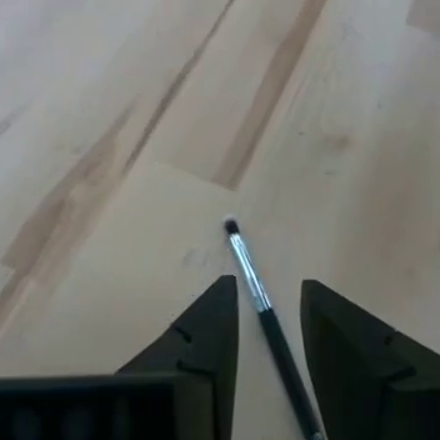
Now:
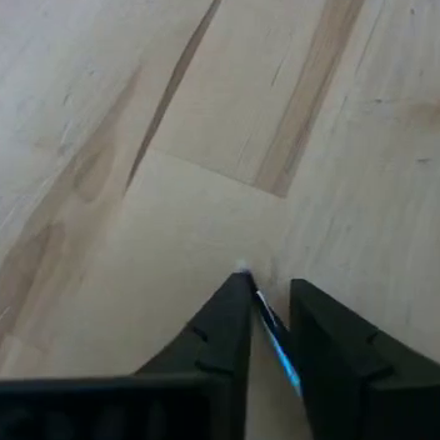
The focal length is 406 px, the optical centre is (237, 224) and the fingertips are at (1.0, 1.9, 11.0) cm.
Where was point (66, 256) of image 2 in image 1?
[75, 222]
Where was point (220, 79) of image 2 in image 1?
[194, 110]
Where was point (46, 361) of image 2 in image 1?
[52, 298]
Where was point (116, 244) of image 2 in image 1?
[112, 215]
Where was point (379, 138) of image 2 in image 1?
[301, 156]
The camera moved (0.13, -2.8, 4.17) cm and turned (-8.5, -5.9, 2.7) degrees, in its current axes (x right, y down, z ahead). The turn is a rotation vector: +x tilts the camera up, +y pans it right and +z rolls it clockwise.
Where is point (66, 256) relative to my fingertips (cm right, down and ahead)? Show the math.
Same point in image 1: (75, 222)
Lens distortion: small
With the camera's turn undone = (75, 222) rotated by (8.5, 5.9, -2.7) degrees = (119, 169)
Disparity in y = 169 - 256 = -87 px
Pixels from centre = 169 - 224 = -55 px
Depth = (focal length * move down - pixels from centre * move ahead) / disparity = (406 * (-2.8) - (-55) * 4.17) / (-87) = (-1136.8 - (-229.35)) / (-87) = -907.45 / (-87) = 10.4 cm
Right of the camera = (x - centre x) * depth / focal length = (66 - 237) * 10.4 / 406 = -4.4 cm
Down from the camera = (y - centre y) * depth / focal length = (256 - 224) * 10.4 / 406 = 0.8 cm
Offset = (right, down, depth) - fingertips = (-4.4, 0.8, 10.4) - (1.0, 1.9, 11.0) = (-5.4, -1.1, -0.6) cm
Between the fingers? no
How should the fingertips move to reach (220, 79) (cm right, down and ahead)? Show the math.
Same point in image 1: (194, 110)
Lens distortion: small
With the camera's turn undone = (194, 110) rotated by (8.5, 5.9, -2.7) degrees = (228, 44)
Disparity in y = 44 - 79 = -35 px
Pixels from centre = 44 - 224 = -180 px
Depth = (focal length * move down - pixels from centre * move ahead) / disparity = (406 * (-2.8) - (-180) * 4.17) / (-35) = (-1136.8 - (-750.6)) / (-35) = -386.2 / (-35) = 11.0 cm
Right of the camera = (x - centre x) * depth / focal length = (220 - 237) * 11.0 / 406 = -0.5 cm
Down from the camera = (y - centre y) * depth / focal length = (79 - 224) * 11.0 / 406 = -3.9 cm
Offset = (right, down, depth) - fingertips = (-0.5, -3.9, 11.0) - (1.0, 1.9, 11.0) = (-1.5, -5.8, 0.0) cm
Between the fingers? no
